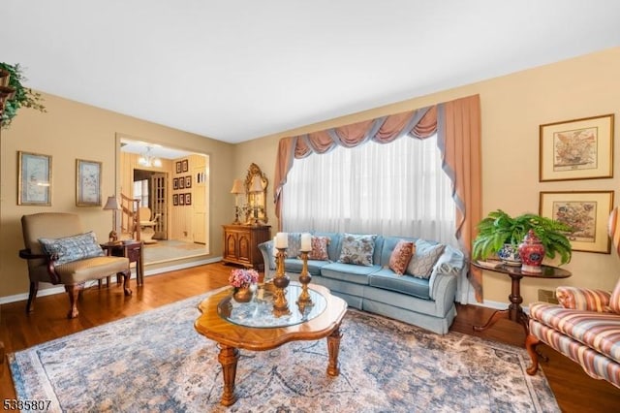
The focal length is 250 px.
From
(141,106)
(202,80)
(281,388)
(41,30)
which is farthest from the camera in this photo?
(141,106)

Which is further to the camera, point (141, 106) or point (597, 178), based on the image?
point (141, 106)

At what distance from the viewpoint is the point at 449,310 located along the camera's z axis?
2477 mm

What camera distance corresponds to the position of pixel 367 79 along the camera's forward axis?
9.80 feet

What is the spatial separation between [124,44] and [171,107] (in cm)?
149

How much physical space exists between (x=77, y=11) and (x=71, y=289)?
2.62 metres

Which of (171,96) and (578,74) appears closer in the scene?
(578,74)

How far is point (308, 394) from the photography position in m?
1.60

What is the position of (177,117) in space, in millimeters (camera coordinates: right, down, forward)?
(-2192, -1470, 4215)

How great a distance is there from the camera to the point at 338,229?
13.5 ft

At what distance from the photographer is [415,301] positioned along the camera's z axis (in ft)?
8.13

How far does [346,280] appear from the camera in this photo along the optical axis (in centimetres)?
299

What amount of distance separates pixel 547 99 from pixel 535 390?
2717mm

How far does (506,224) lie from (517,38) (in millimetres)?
1658

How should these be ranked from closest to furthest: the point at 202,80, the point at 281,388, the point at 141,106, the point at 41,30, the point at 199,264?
the point at 281,388 → the point at 41,30 → the point at 202,80 → the point at 141,106 → the point at 199,264

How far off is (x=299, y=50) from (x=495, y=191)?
8.64ft

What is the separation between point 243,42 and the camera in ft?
7.55

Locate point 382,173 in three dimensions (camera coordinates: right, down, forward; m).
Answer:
(1.05, -0.49, 3.71)

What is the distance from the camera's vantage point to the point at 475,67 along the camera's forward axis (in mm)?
2711

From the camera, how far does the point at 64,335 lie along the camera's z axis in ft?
7.59

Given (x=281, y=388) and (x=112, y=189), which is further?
(x=112, y=189)

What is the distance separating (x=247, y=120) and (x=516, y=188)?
153 inches

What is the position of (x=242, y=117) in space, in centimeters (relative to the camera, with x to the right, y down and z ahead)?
(-111, -146, 420)
